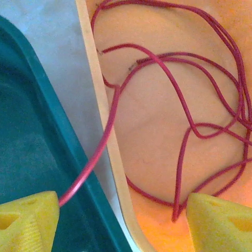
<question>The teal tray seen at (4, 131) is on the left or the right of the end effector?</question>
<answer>Left.</answer>
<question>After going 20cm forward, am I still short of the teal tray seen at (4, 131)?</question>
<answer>No.</answer>
